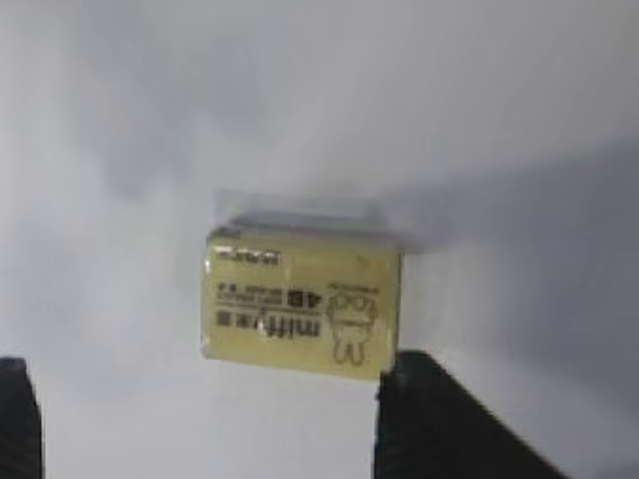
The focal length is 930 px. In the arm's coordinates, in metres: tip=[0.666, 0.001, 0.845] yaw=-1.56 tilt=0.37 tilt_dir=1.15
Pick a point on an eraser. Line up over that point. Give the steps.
Eraser: at (301, 301)
Going straight down, the gripper lands at: (240, 325)
Error right in the image ≈ 0.009 m
Error up in the image ≈ 0.005 m
Image right, in the arm's axes = (cos(yaw), sin(yaw)) = (cos(-1.56), sin(-1.56)) = (0.011, -1.000)
Image up, in the arm's axes = (-sin(yaw), cos(yaw)) = (1.000, 0.011)
Move = error right * image right + error up * image up = 0.009 * (0.011, -1.000) + 0.005 * (1.000, 0.011) = (0.005, -0.009) m
Goal = tip + move = (0.666, 0.001) + (0.005, -0.009) = (0.671, -0.008) m
Distance to move = sqrt(0.005^2 + (-0.009)^2) = 0.010 m
Lined up to begin with (within 0.02 m)? 0.010 < 0.02, so yes
